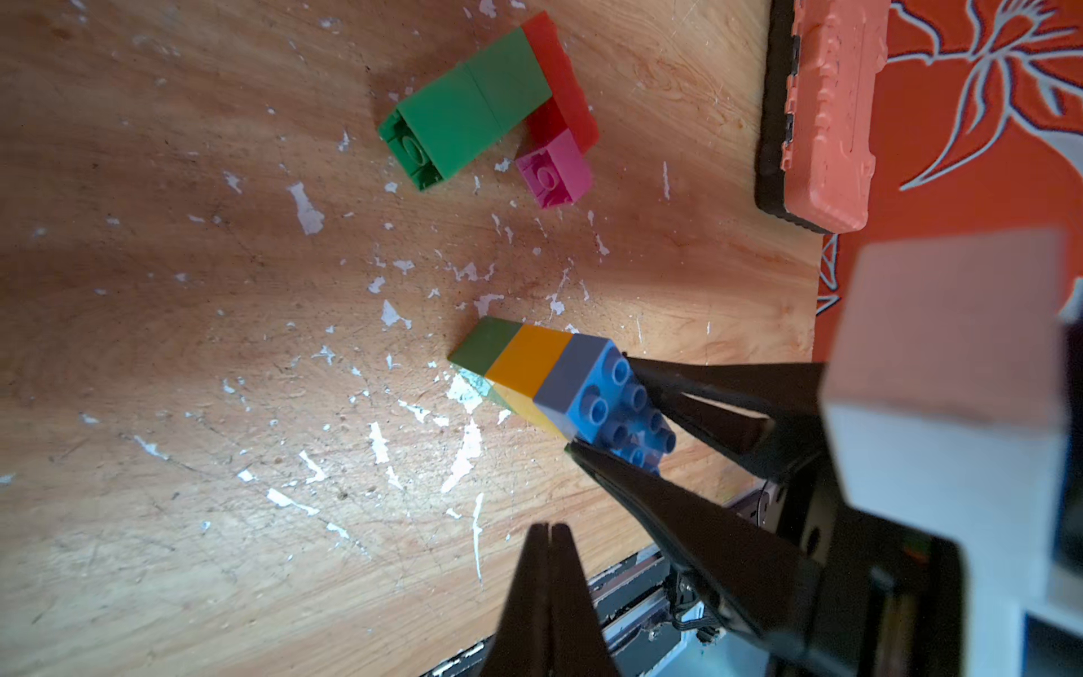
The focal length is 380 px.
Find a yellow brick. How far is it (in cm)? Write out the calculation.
Location: (520, 370)
Opposite edges: (508, 388), (546, 328)
Apparent size = √((546 − 508)² + (388 − 328)²) = 71 px
Real size ≈ 2.9 cm
Depth = focal length × real size ÷ apparent size = 380 × 2.9 ÷ 71 = 15.5 cm
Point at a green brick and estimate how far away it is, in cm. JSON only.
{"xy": [505, 69], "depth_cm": 17.4}
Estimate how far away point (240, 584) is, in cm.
15.5
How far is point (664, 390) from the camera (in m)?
0.147
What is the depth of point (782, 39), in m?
0.373
